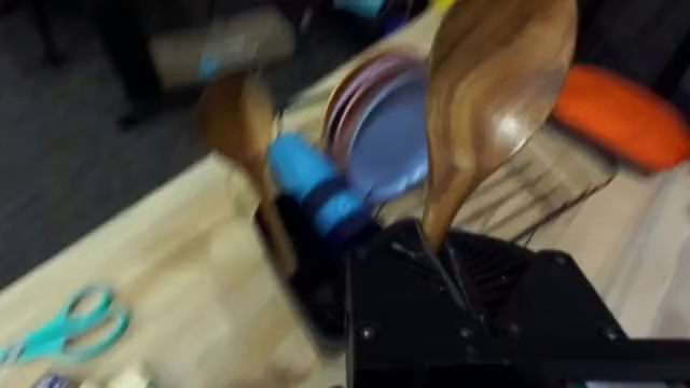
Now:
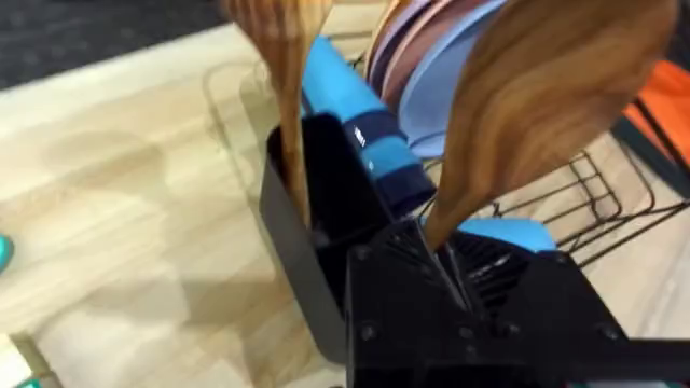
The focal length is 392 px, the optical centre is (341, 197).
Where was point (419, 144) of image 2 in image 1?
[375, 192]
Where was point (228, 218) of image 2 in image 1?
[251, 271]
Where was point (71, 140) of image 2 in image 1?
[151, 242]
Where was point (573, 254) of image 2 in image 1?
[527, 247]
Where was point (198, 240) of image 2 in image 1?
[235, 289]
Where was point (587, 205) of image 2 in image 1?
[535, 204]
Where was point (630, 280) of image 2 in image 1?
[586, 258]
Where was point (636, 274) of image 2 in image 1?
[592, 252]
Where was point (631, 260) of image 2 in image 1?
[586, 241]
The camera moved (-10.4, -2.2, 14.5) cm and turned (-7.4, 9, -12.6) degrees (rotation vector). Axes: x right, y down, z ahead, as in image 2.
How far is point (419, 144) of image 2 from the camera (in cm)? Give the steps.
Match in image 1: (375, 192)
Lens distortion: small
With the camera's turn undone = (375, 192) rotated by (7.4, -9, 12.6) degrees = (320, 142)
Disparity in x = 320 - 419 = -99 px
Pixels from centre = 320 - 341 = -21 px
Depth = (focal length · move right - pixels from centre · move ahead) / disparity = (392 · (-10.4) - (-21) · 14.5) / (-99) = (-4076.8 - (-304.5)) / (-99) = -3772.3 / (-99) = 38.1 cm
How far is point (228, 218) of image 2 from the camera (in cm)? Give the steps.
Match in image 1: (251, 271)
Lens distortion: small
With the camera's turn undone = (251, 271) rotated by (7.4, -9, 12.6) degrees = (176, 193)
Disparity in x = 176 - 228 = -52 px
Pixels from centre = 176 - 341 = -165 px
Depth = (focal length · move right - pixels from centre · move ahead) / disparity = (392 · (-10.4) - (-165) · 14.5) / (-52) = (-4076.8 - (-2392.5)) / (-52) = -1684.3 / (-52) = 32.4 cm
